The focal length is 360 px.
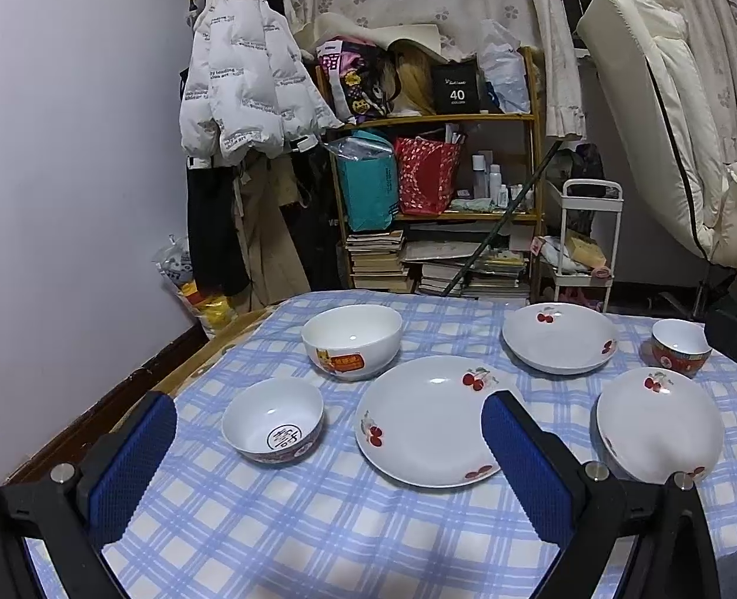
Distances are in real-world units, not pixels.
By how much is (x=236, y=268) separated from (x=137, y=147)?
578 mm

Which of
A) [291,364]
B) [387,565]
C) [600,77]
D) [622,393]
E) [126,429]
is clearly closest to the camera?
[126,429]

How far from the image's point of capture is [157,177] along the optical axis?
1.087m

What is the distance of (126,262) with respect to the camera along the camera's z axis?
101.6 centimetres

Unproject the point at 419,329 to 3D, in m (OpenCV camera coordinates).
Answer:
(0.082, 0.048, 0.577)

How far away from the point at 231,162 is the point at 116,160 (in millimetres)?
465

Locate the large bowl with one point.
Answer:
(351, 338)

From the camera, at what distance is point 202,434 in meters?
0.399

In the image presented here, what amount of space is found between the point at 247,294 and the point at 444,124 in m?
0.888

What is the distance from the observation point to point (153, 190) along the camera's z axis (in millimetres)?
1078

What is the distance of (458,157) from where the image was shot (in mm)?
1130

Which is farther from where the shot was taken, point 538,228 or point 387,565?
point 538,228

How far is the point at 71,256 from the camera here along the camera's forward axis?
82.6 centimetres

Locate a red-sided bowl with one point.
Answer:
[681,346]

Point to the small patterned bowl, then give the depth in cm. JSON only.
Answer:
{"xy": [274, 426], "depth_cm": 40.4}

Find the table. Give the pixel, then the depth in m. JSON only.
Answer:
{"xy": [310, 564], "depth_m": 0.249}

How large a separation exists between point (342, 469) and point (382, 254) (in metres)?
0.955

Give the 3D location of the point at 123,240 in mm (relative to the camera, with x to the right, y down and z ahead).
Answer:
(-811, -194, 998)

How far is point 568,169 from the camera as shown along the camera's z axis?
889 mm

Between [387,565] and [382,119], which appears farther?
[382,119]

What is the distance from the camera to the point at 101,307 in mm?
942
